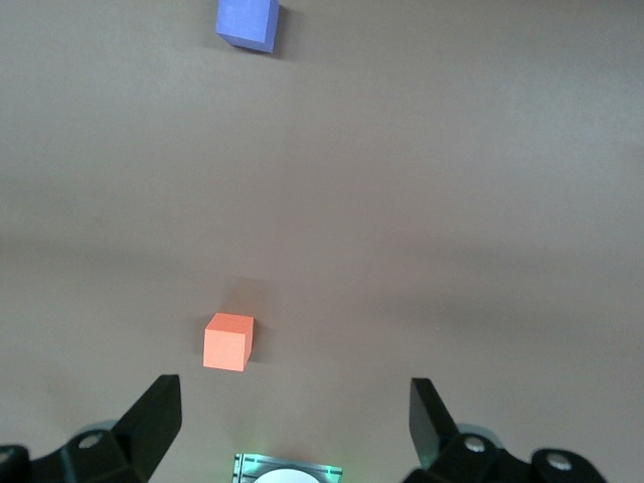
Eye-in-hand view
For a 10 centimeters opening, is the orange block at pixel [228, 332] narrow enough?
yes
